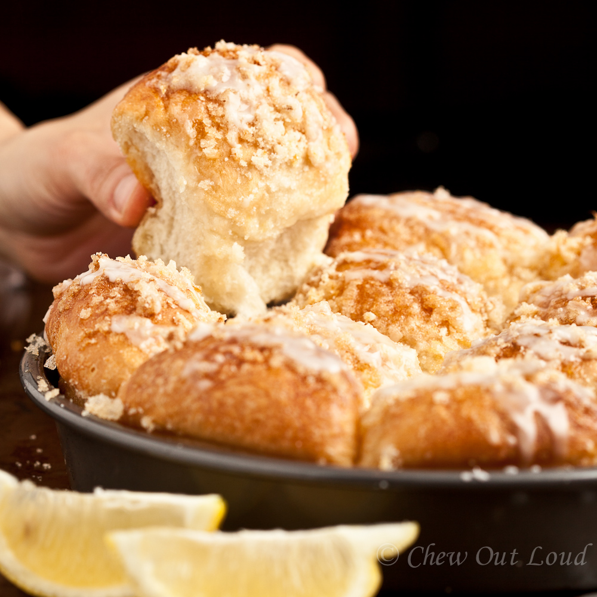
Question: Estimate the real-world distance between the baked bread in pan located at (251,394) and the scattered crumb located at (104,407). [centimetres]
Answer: 4.6 cm

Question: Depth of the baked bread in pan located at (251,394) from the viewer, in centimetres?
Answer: 26.6 cm

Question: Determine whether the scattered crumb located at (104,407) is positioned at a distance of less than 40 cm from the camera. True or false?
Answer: True

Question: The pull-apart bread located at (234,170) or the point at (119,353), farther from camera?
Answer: The pull-apart bread located at (234,170)

